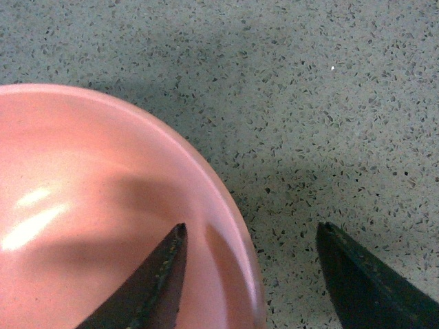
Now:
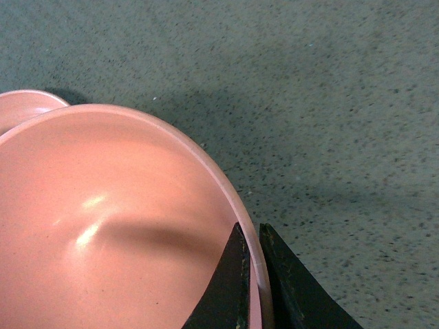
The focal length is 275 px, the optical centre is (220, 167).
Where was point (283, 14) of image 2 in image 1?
out of view
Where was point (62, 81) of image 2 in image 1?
out of view
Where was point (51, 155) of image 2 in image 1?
out of view
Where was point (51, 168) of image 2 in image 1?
out of view
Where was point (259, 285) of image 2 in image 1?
on the gripper
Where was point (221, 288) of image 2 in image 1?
on the gripper
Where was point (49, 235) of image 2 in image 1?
out of view
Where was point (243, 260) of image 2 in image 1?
on the gripper
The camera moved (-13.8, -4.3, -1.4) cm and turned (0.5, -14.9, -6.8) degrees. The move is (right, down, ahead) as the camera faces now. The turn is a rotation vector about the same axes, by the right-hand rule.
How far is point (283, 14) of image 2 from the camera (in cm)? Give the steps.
In image 1: out of view, so can't triangulate
Estimated depth ≈ 23.1 cm
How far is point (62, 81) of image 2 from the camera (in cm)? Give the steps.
In image 1: out of view, so can't triangulate
Estimated depth ≈ 27.6 cm
